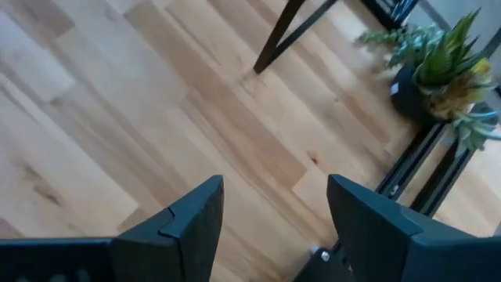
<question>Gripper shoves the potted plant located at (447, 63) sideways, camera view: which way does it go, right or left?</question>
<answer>right</answer>
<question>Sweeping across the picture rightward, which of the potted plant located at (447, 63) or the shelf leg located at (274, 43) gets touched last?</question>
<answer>the potted plant</answer>
